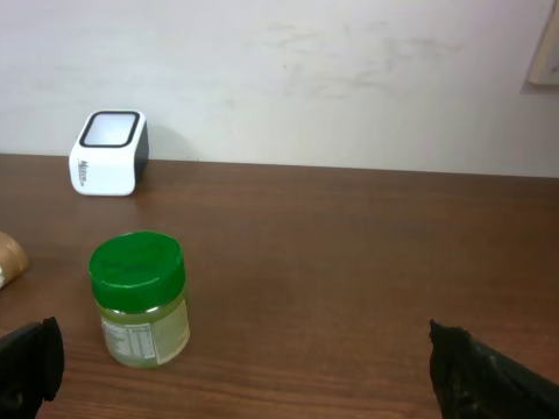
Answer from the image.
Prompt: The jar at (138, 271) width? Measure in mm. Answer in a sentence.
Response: The span of the jar at (138, 271) from edge to edge is 60 mm.

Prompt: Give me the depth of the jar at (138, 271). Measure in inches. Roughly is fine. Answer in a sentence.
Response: The estimated depth of the jar at (138, 271) from the camera is 10 in.

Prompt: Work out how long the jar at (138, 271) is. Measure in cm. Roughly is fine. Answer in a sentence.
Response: The estimate for the length of the jar at (138, 271) is 10 cm.

